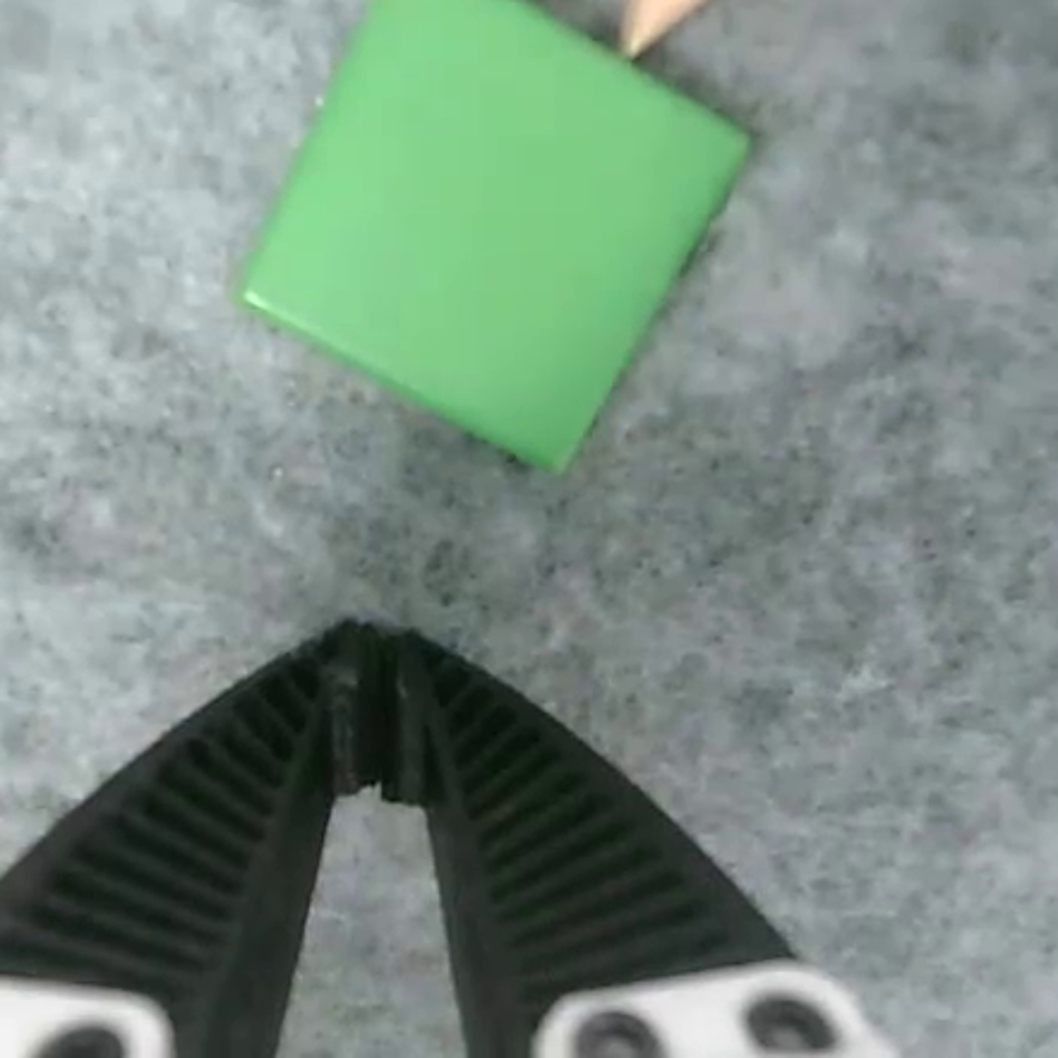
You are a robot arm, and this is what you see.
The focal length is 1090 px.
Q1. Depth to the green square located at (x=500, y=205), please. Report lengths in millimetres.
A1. 96 mm

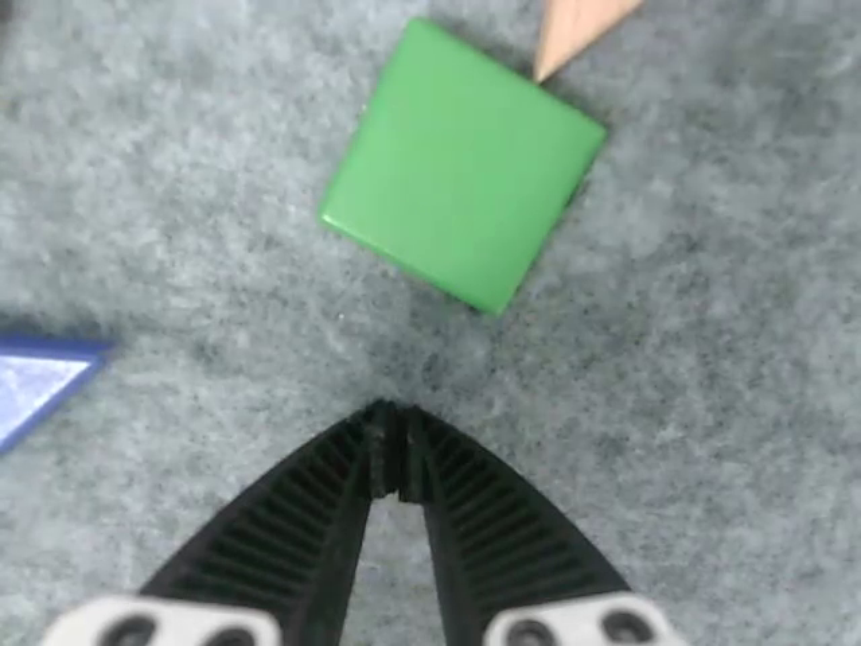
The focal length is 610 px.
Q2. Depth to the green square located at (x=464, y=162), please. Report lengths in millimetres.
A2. 96 mm

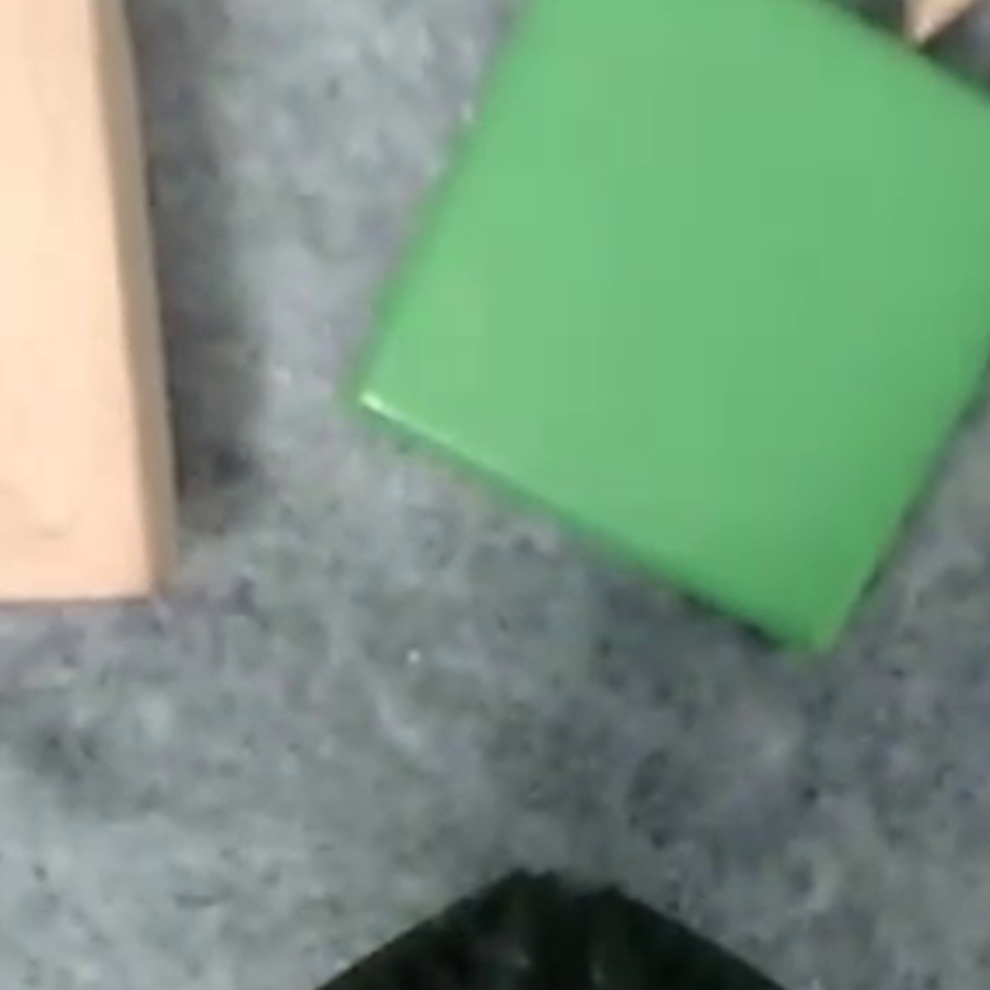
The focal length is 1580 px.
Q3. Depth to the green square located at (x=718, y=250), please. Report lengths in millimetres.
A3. 96 mm

